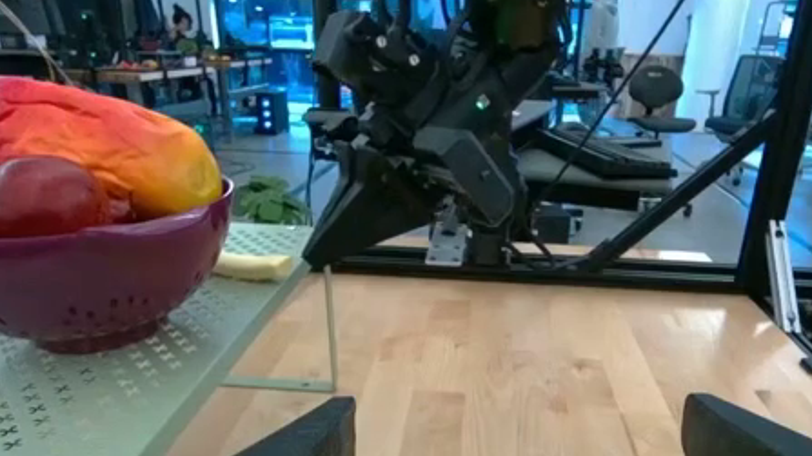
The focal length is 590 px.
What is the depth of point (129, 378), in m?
0.265
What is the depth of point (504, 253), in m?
0.822
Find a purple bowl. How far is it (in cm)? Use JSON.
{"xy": [77, 291], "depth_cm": 23.2}
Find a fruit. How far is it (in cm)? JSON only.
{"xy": [44, 197], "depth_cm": 22.2}
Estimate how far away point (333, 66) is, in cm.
30.9
